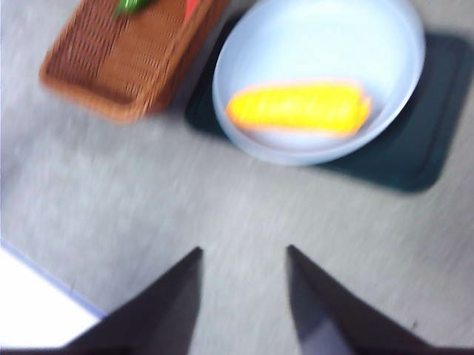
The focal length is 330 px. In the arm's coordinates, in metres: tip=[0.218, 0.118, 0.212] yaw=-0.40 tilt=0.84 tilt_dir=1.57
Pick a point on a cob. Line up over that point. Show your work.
Cob: at (298, 107)
Where the gripper would land: (332, 288)
Offset right in the image ≈ -0.007 m
Offset up in the image ≈ 0.149 m
Image right, in the arm's axes = (cos(yaw), sin(yaw)) = (cos(-0.40), sin(-0.40)) = (0.921, -0.389)
Image up, in the arm's axes = (-sin(yaw), cos(yaw)) = (0.389, 0.921)
Move = offset right * image right + offset up * image up = -0.007 * (0.921, -0.389) + 0.149 * (0.389, 0.921) = (0.052, 0.140) m
Goal = tip + move = (0.218, 0.118) + (0.052, 0.140) = (0.270, 0.258) m
Distance to move = sqrt(0.052^2 + 0.140^2) = 0.149 m
Lined up to begin with (within 0.02 m)? 0.149 >= 0.02, so no
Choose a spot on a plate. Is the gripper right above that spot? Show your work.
Plate: at (318, 44)
Where the gripper would land: (332, 288)
Offset right in the image ≈ 0.012 m (measured in the arm's xy plane; from this camera angle, the point appears left of the landing spot)
Offset up in the image ≈ 0.245 m
Image right, in the arm's axes = (cos(yaw), sin(yaw)) = (cos(-0.40), sin(-0.40)) = (0.921, -0.389)
Image up, in the arm's axes = (-sin(yaw), cos(yaw)) = (0.389, 0.921)
Move = offset right * image right + offset up * image up = 0.012 * (0.921, -0.389) + 0.245 * (0.389, 0.921) = (0.106, 0.221) m
Goal = tip + move = (0.218, 0.118) + (0.106, 0.221) = (0.324, 0.339) m
Distance to move = sqrt(0.106^2 + 0.221^2) = 0.245 m
Lined up (within 0.02 m)? 0.245 >= 0.02, so no
